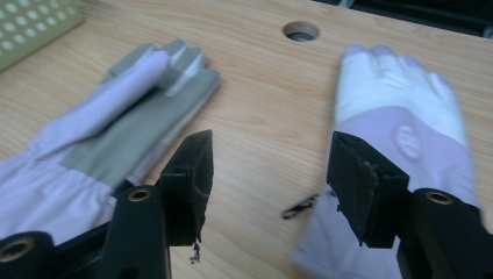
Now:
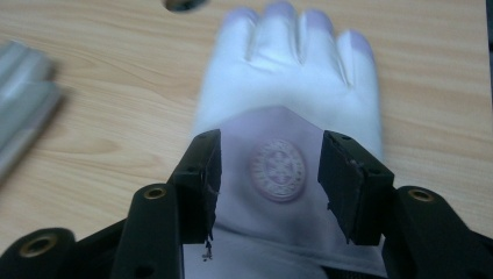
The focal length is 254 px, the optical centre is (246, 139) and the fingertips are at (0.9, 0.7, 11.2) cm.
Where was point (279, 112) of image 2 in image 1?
[403, 110]
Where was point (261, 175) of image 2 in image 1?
[400, 142]
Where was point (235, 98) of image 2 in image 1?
[373, 98]
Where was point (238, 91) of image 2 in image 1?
[375, 95]
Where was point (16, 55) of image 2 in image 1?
[184, 48]
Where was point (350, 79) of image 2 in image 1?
[443, 100]
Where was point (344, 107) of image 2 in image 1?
[442, 116]
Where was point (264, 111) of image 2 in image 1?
[396, 108]
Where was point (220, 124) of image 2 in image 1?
[363, 112]
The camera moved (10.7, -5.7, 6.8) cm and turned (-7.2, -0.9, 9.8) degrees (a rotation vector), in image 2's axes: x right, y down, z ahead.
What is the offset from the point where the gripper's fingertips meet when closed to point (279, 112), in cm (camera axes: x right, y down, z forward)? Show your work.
In image 1: (403, 110)
Lens distortion: small
Corrected for the turn = (403, 110) rotated by (7.2, 0.9, -9.8) degrees = (403, 49)
Shift in x = 403 - 279 = 124 px
Pixels from centre = 403 - 246 = 157 px
Depth = (focal length · move right - pixels from centre · move ahead) / shift = (254 · 10.7 - 157 · 6.8) / 124 = (2717.8 - 1067.6) / 124 = 1650.2 / 124 = 13.3 cm
Right of the camera = (x - centre x) · depth / focal length = (279 - 246) · 13.3 / 254 = 1.7 cm
Down from the camera = (y - centre y) · depth / focal length = (112 - 139) · 13.3 / 254 = -1.4 cm
Offset = (right, down, depth) - fingertips = (1.7, -1.4, 13.3) - (0.9, 0.7, 11.2) = (0.8, -2.1, 2.1) cm
Between the fingers? no
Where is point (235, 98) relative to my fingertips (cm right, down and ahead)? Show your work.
In image 1: (373, 98)
Lens distortion: small
Corrected for the turn = (373, 98) rotated by (7.2, 0.9, -9.8) degrees = (370, 41)
Shift in x = 370 - 235 = 135 px
Pixels from centre = 370 - 246 = 124 px
Depth = (focal length · move right - pixels from centre · move ahead) / shift = (254 · 10.7 - 124 · 6.8) / 135 = (2717.8 - 843.2) / 135 = 1874.6 / 135 = 13.9 cm
Right of the camera = (x - centre x) · depth / focal length = (235 - 246) · 13.9 / 254 = -0.6 cm
Down from the camera = (y - centre y) · depth / focal length = (98 - 139) · 13.9 / 254 = -2.2 cm
Offset = (right, down, depth) - fingertips = (-0.6, -2.2, 13.9) - (0.9, 0.7, 11.2) = (-1.5, -2.9, 2.7) cm
Between the fingers? no
